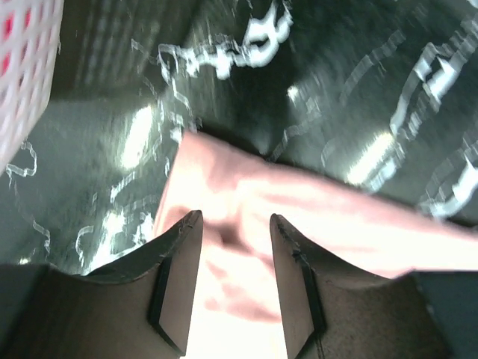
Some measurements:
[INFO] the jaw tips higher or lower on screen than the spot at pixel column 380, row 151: Lower.
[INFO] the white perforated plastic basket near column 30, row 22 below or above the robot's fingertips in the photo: Above.
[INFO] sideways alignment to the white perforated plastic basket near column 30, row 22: 2.6 in left.
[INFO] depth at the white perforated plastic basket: 3.6 in.
